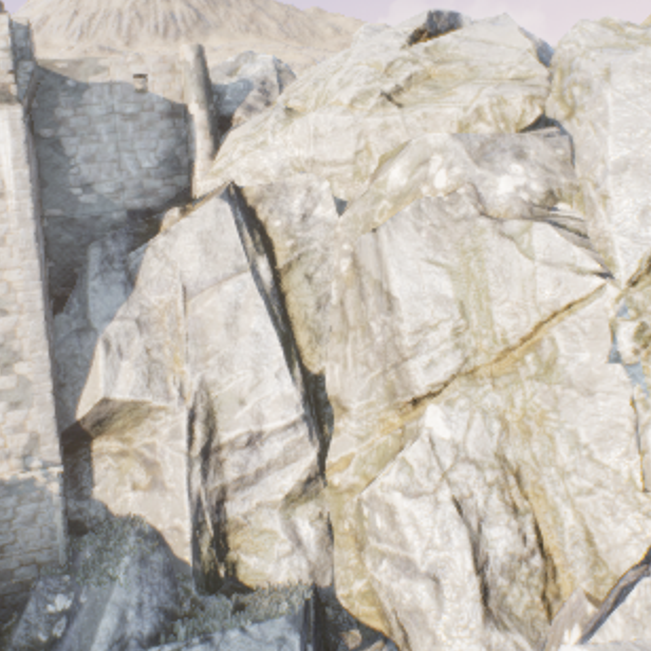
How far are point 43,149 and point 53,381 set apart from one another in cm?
870

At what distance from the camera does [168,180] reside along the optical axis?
25624 millimetres

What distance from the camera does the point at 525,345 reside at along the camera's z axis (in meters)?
16.6

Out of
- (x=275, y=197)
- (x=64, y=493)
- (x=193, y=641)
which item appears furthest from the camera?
(x=275, y=197)

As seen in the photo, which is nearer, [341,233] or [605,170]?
[605,170]

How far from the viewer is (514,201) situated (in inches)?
701

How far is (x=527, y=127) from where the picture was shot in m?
20.9

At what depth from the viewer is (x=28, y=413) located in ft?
72.2

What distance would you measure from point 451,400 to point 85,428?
12.5 m

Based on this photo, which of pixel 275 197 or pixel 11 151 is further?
pixel 275 197

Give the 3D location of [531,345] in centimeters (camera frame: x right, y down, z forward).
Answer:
(485, 35, 1646)

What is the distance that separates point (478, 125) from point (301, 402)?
10407mm

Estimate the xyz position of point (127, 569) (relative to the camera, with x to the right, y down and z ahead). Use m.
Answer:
(-5.82, 6.94, 20.76)

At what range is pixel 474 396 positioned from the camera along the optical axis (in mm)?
17175

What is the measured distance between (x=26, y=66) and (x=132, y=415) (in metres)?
12.1

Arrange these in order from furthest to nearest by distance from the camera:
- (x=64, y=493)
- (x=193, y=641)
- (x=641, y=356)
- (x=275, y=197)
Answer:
(x=275, y=197) → (x=64, y=493) → (x=193, y=641) → (x=641, y=356)

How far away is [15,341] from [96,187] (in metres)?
6.68

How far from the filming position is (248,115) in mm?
26028

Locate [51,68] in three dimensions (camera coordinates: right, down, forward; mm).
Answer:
(-10390, -9776, 24094)

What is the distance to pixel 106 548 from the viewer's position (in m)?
21.4

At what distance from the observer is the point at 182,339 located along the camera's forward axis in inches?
898

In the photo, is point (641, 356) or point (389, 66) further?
point (389, 66)

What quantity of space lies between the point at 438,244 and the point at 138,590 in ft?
42.8
